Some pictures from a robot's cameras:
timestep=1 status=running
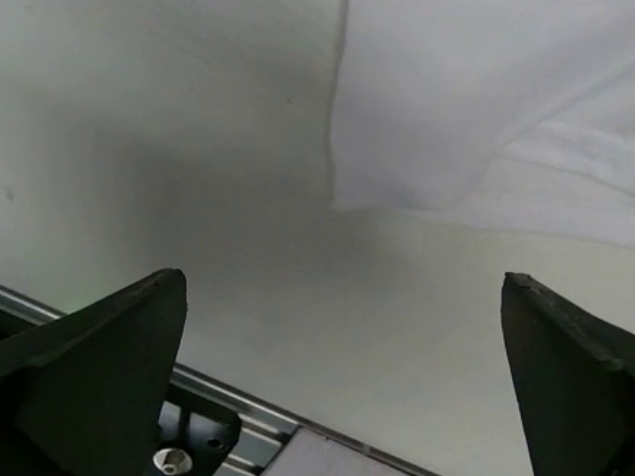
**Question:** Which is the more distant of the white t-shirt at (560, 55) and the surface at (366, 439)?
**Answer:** The surface at (366, 439) is further away.

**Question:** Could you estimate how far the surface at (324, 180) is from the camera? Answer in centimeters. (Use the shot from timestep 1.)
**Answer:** 22.1cm from the camera.

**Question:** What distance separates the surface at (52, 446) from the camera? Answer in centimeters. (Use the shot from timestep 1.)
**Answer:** The surface at (52, 446) sits about 9.2cm away.

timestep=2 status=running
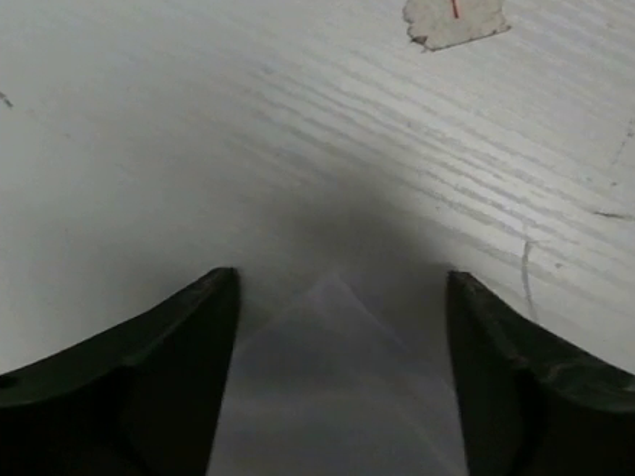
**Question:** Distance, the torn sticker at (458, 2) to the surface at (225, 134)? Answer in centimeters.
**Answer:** Best guess: 7.0cm.

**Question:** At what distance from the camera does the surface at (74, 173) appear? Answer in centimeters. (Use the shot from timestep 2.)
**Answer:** That's 15.5cm.

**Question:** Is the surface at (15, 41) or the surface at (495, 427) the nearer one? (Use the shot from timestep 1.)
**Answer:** The surface at (15, 41), I think.

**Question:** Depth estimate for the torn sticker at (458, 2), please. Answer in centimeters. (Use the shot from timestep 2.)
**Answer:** Around 14.3cm.

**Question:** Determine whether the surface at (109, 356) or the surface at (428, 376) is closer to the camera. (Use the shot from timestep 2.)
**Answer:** That's the surface at (109, 356).

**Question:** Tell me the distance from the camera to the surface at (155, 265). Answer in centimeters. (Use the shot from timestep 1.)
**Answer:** The camera is 24.7cm from the surface at (155, 265).

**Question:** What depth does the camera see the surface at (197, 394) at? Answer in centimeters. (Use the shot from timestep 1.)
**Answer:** Looks like 28.0cm.

